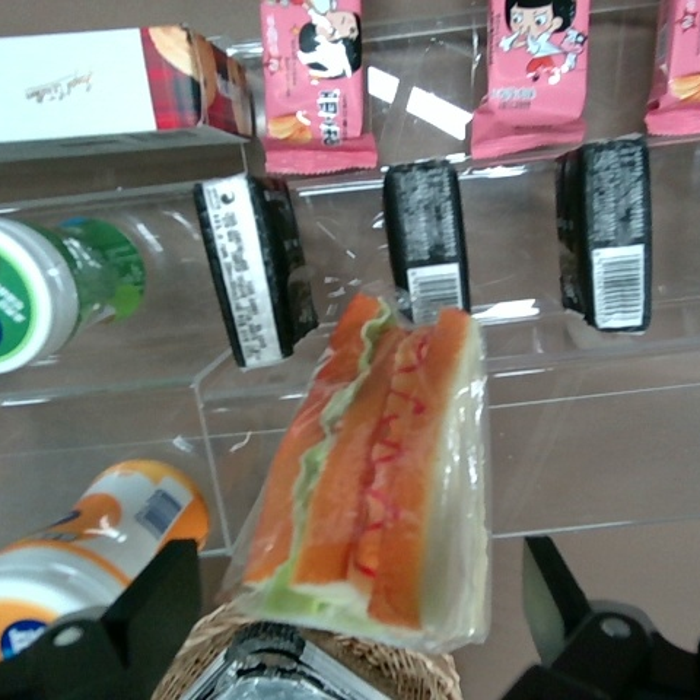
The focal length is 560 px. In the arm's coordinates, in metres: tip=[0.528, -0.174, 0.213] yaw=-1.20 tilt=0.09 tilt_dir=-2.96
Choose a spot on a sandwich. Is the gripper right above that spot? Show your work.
Sandwich: pixel (379, 468)
Going straight down, the gripper lands at: (366, 543)
Gap right in the picture: about 0.005 m
Gap up in the picture: about 0.025 m
Picture right, in the arm's axes = (cos(yaw), sin(yaw)) = (cos(-1.20), sin(-1.20)) = (0.362, -0.932)
Picture up, in the arm's axes = (-sin(yaw), cos(yaw)) = (0.932, 0.362)
Move = gap right * picture right + gap up * picture up = 0.005 * (0.362, -0.932) + 0.025 * (0.932, 0.362) = (0.025, 0.004) m
Target = tip + move = (0.528, -0.174) + (0.025, 0.004) = (0.553, -0.170) m
Distance to move = sqrt(0.025^2 + 0.004^2) = 0.025 m
Lined up (within 0.02 m)? 0.025 >= 0.02, so no
